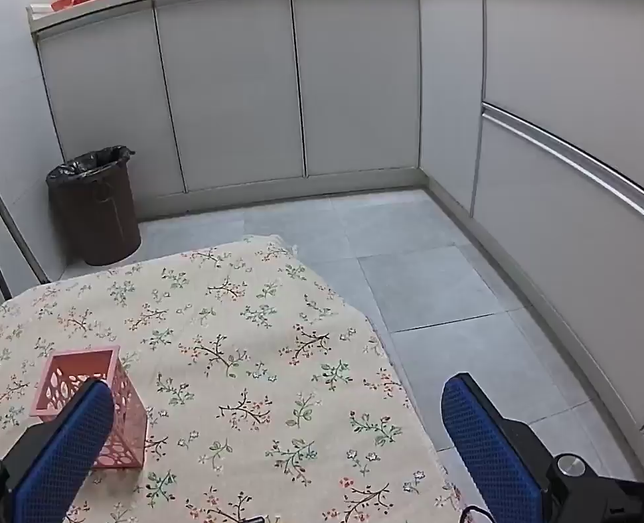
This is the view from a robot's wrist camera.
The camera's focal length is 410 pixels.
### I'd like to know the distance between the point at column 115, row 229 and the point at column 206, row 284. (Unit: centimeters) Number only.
70.1

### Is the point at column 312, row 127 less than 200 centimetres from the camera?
yes

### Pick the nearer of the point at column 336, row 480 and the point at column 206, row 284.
point at column 336, row 480

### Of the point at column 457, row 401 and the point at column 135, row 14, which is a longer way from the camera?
point at column 135, row 14

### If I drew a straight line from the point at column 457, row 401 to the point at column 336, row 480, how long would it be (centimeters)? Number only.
27.3

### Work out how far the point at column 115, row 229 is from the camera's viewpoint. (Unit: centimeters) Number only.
108.8

